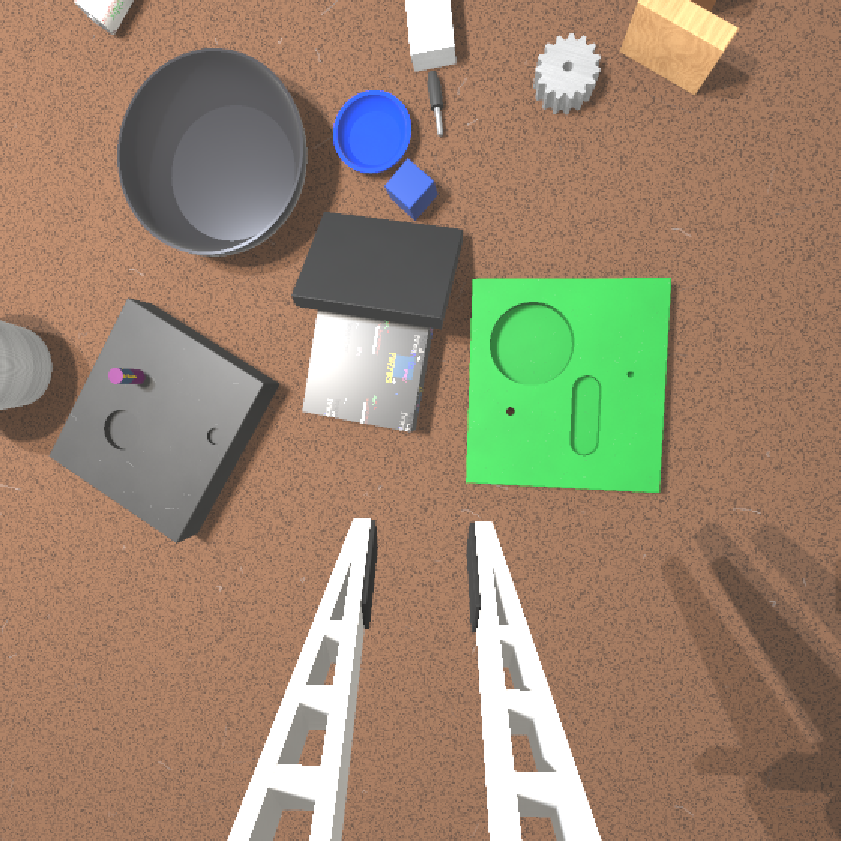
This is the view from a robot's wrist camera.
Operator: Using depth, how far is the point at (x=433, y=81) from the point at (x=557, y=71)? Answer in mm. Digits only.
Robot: 79
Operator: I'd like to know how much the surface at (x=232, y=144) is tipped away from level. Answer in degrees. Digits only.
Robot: 0
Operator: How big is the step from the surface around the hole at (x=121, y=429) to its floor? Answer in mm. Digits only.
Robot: 5
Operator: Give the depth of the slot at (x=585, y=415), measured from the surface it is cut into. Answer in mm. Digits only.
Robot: 7
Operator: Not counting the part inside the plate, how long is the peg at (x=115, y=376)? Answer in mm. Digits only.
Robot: 21
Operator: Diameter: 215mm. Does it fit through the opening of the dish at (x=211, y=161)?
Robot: No
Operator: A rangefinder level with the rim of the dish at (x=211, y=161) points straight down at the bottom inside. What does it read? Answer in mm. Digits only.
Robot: 31
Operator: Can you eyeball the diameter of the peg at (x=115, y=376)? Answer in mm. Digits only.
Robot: 11
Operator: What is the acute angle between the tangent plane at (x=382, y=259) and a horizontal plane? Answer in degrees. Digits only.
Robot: 27
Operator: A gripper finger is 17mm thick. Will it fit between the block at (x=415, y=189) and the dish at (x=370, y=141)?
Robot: No
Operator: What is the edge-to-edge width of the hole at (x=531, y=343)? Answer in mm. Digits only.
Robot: 54
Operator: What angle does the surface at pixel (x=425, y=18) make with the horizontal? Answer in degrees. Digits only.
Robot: 0
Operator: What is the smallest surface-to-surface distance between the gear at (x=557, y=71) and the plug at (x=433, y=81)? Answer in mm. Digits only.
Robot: 59
